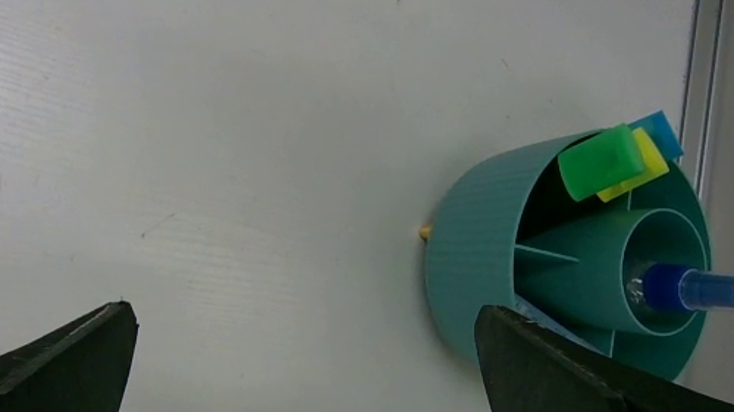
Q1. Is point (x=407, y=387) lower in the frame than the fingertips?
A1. Yes.

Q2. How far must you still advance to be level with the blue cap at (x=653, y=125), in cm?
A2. 14.4 cm from the fingertips.

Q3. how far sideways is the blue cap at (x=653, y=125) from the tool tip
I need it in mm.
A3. Roughly 171 mm right.

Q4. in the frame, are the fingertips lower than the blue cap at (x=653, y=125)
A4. Yes.

